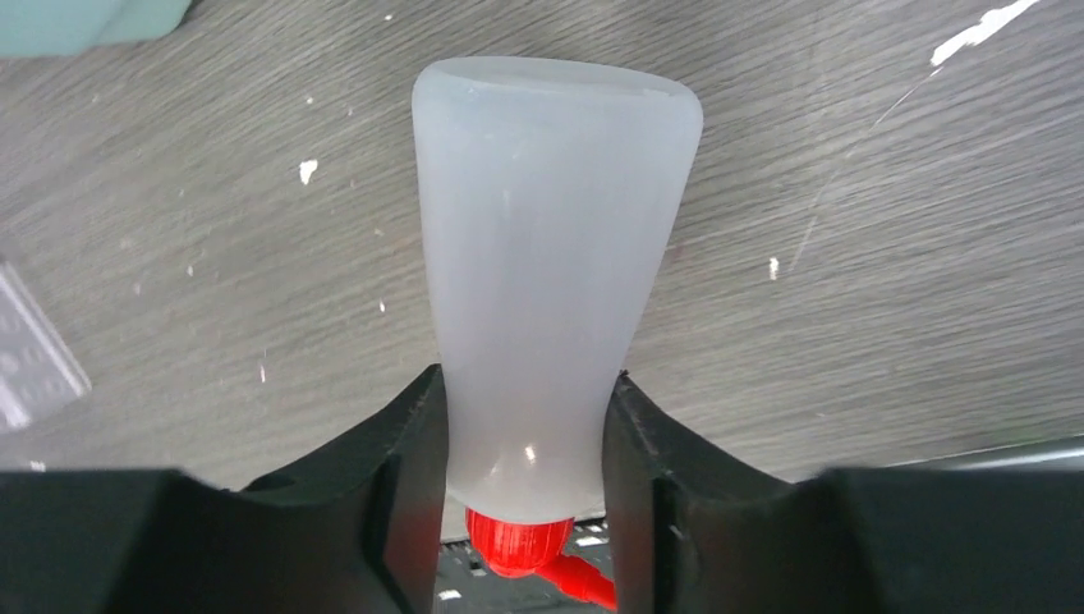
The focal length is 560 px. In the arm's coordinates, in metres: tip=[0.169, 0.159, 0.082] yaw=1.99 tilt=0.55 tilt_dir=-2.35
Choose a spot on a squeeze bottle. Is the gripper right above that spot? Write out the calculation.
Squeeze bottle: pixel (555, 141)
Where the gripper would land: (524, 380)
Error right in the picture ≈ 0.013 m
Error up in the picture ≈ 0.064 m
Picture right, in the arm's axes = (cos(yaw), sin(yaw)) = (cos(1.99), sin(1.99)) = (-0.407, 0.913)
Picture up, in the arm's axes = (-sin(yaw), cos(yaw)) = (-0.913, -0.407)
Move = error right × picture right + error up × picture up = 0.013 × (-0.407, 0.913) + 0.064 × (-0.913, -0.407) = (-0.064, -0.014) m
Target = tip + move = (0.169, 0.159) + (-0.064, -0.014) = (0.105, 0.145) m
Length of the move = √((-0.064)² + (-0.014)²) = 0.066 m
Lined up (within 0.02 m)? 0.066 ≥ 0.02, so no
